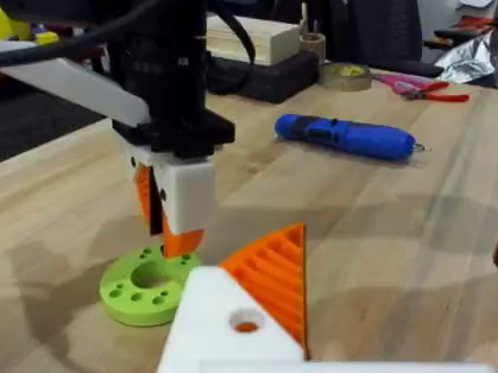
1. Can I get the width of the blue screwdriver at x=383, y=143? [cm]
4.1cm.
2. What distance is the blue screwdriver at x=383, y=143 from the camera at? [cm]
59.1cm.
